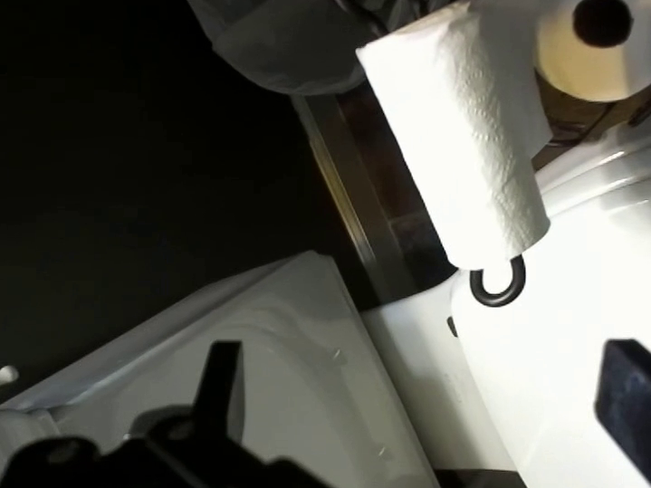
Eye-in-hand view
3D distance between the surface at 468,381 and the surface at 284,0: 51.7 centimeters
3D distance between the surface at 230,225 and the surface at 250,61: 20.3 centimeters
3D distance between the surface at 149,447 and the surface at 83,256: 60.9 centimeters
